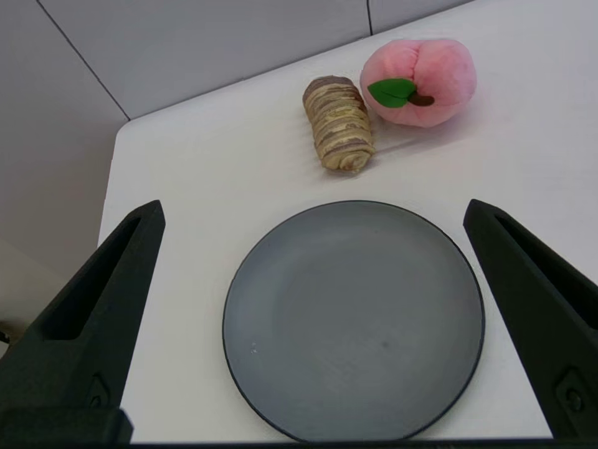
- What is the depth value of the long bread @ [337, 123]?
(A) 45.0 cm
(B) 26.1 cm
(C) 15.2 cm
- A
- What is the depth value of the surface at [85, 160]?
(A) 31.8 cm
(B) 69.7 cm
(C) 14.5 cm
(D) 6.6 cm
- B
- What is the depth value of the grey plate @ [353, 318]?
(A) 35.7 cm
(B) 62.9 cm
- A
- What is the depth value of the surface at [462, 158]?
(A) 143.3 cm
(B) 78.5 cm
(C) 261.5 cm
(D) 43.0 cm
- D
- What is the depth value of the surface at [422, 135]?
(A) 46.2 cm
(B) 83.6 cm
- A
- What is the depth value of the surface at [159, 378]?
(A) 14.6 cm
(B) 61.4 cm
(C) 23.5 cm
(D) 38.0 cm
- D
